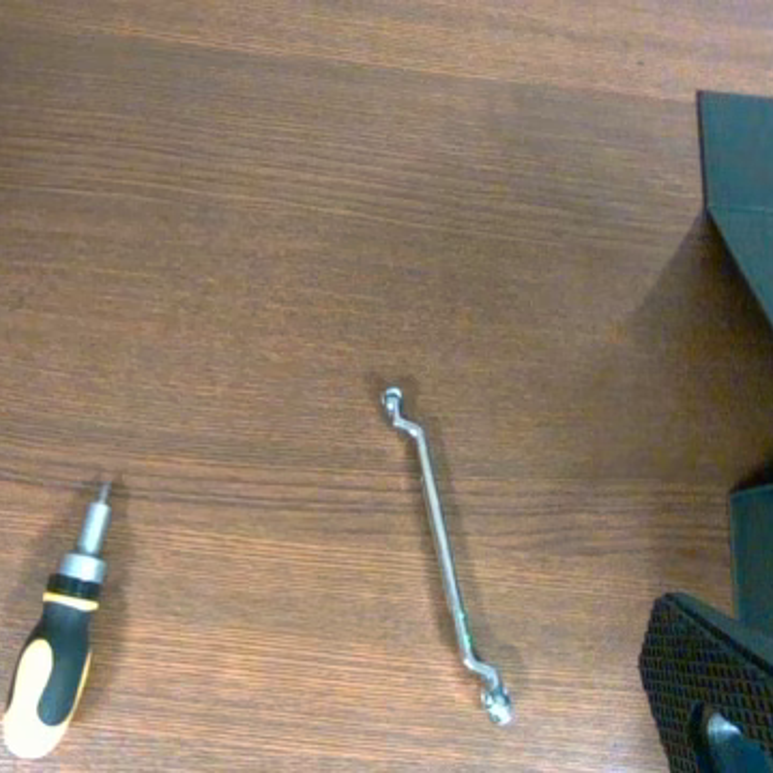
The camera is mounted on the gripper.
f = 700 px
1. Up or down, going by the wrist camera, to point the end effector at the thin silver wrench at <497, 701>? Answer in a sentence.
In image space, the end effector points at the thin silver wrench at <497, 701> after moving down.
2. Before approaching the screwdriver at <52, 662>, how far must I move horizontally and vertically to be lined up (millimeters)? Roughly is fine. Answer in a sentence.
Aiming the tool tip at the screwdriver at <52, 662> without moving forward requires 114 millimeters to the left and 164 millimeters down.
3. left or right of the gripper, the thin silver wrench at <497, 701>? Answer in a sentence.
The side of the gripper that the thin silver wrench at <497, 701> is on is the right.
